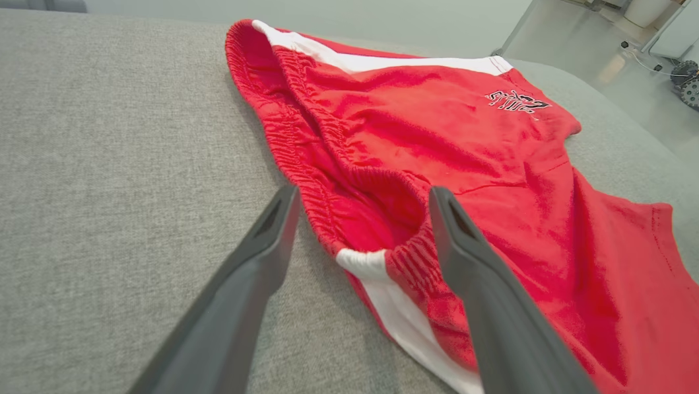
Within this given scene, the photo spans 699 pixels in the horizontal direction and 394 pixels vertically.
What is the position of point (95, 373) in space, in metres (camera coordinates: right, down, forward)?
(-0.077, 0.053, 0.097)

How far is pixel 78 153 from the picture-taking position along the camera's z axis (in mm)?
137

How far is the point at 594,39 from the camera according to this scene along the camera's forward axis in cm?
247.4

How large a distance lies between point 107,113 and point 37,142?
1.25 inches

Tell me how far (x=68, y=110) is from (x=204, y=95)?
65mm

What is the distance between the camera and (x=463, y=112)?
0.763ft

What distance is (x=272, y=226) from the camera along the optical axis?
85 millimetres

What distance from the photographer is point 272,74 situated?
0.626 feet

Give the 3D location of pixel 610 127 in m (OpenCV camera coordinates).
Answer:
(0.320, -0.084, 0.379)

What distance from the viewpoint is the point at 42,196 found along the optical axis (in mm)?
121

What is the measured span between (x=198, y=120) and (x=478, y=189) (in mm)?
161

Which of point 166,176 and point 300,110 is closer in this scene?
point 166,176

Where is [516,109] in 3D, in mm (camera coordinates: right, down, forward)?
(144, -75, 270)

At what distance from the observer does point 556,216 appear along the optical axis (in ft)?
0.634

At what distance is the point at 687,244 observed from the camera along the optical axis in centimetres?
26.1

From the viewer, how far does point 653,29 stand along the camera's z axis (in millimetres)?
2977

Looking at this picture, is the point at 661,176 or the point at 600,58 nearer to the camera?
the point at 661,176

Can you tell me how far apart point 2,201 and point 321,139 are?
0.428 ft

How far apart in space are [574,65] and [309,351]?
242.3 centimetres

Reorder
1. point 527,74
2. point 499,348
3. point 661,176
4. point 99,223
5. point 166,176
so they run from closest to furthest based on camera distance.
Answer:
point 499,348
point 99,223
point 166,176
point 661,176
point 527,74

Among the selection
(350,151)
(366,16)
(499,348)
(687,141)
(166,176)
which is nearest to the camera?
(499,348)

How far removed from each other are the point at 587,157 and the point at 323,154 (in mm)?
270
